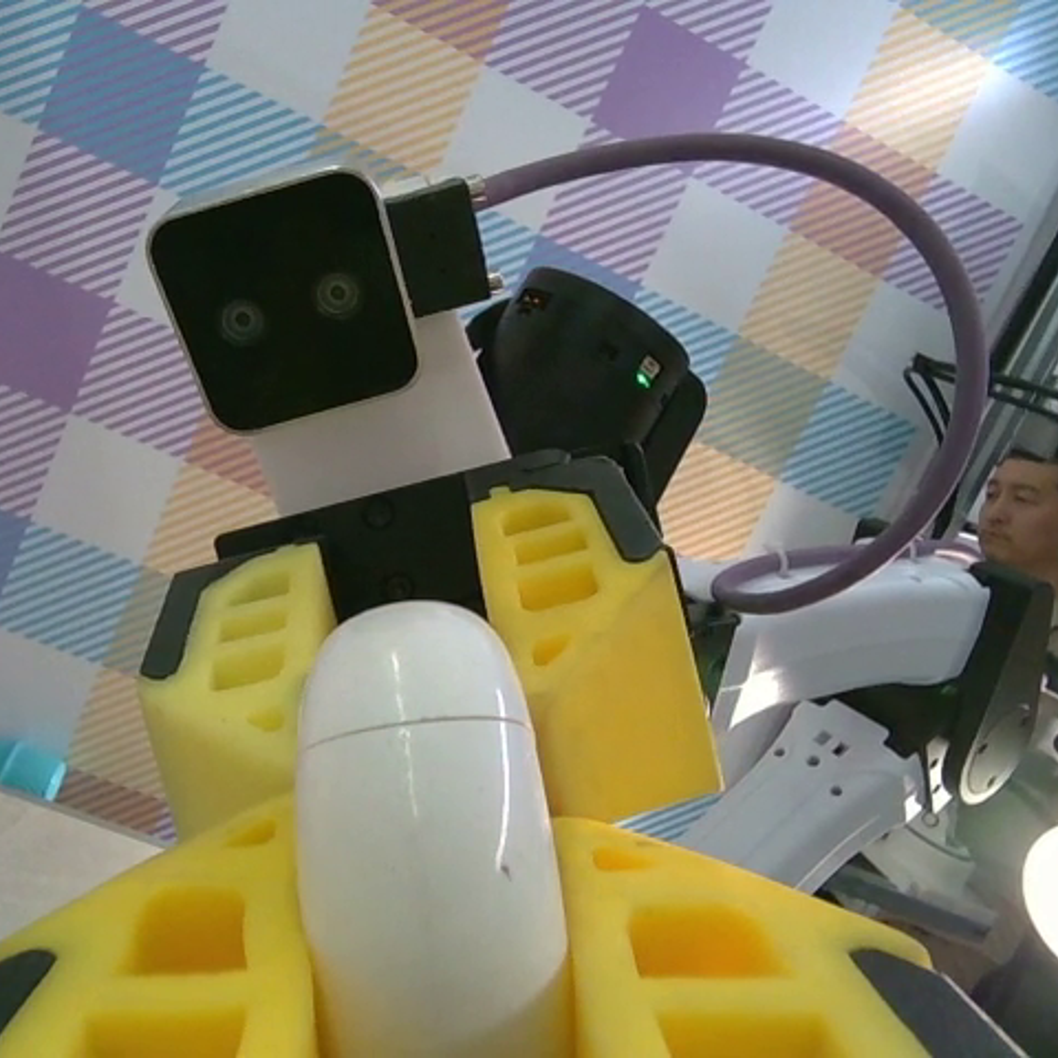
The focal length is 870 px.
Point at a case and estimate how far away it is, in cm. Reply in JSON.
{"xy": [413, 794], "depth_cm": 6.3}
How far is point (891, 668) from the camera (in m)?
0.378
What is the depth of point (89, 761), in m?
0.687
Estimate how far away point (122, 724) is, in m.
0.685
